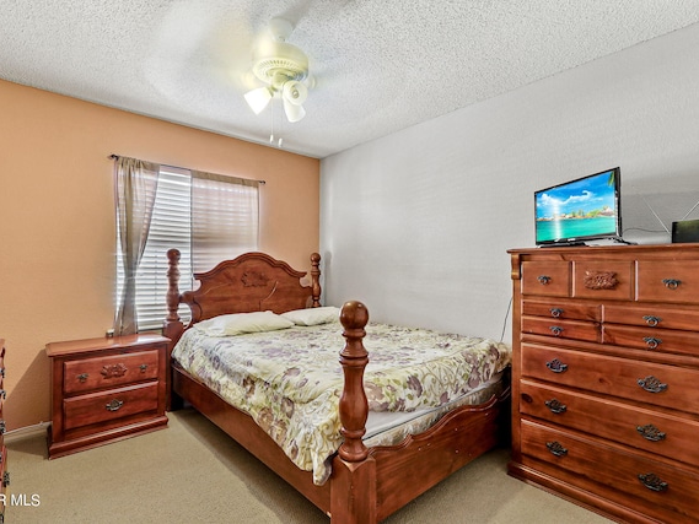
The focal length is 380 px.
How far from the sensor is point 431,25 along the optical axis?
2125 mm

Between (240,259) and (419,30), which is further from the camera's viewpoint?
(240,259)

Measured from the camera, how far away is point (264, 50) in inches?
89.2

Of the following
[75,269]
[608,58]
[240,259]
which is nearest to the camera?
[608,58]

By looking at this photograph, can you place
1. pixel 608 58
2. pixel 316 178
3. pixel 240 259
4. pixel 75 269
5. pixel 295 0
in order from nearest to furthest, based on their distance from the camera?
1. pixel 295 0
2. pixel 608 58
3. pixel 75 269
4. pixel 240 259
5. pixel 316 178

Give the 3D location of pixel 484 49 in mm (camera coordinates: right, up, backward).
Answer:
(853, 1341, -2377)

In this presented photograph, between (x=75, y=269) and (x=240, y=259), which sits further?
(x=240, y=259)

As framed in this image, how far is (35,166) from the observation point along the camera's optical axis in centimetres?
285

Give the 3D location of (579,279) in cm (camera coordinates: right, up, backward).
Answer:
(128, -10, -210)

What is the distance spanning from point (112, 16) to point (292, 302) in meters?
2.92

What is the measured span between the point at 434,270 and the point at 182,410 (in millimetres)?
2599

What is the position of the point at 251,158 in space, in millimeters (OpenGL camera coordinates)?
(-1076, 1130, -4112)

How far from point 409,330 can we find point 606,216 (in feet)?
5.84

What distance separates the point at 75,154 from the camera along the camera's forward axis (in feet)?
9.93

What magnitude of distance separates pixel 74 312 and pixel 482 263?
332 centimetres

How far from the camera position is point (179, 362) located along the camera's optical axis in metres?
3.22

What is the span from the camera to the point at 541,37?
2.26 metres

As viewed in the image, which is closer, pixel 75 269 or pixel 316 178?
pixel 75 269

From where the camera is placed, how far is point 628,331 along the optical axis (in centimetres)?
192

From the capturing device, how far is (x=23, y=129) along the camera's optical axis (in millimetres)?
2811

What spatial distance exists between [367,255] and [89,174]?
2.64m

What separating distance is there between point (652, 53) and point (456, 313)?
2167 millimetres

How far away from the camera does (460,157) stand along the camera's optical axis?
3264mm
